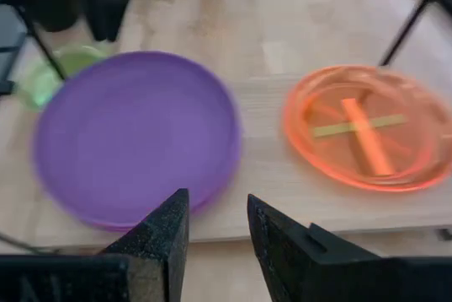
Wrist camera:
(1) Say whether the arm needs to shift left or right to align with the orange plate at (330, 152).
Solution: right
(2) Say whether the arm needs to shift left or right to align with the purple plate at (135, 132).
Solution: left
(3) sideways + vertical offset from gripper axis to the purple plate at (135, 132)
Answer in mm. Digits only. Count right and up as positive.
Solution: (-65, -25)
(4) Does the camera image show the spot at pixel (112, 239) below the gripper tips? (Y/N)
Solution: Y
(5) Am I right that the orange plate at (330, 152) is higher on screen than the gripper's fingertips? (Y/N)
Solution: Y
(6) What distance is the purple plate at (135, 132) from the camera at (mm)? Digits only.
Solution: 279
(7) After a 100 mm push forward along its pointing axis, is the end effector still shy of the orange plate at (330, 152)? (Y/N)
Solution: Y
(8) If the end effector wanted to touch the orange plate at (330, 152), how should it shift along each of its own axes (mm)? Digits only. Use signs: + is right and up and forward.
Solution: (128, -39, 155)
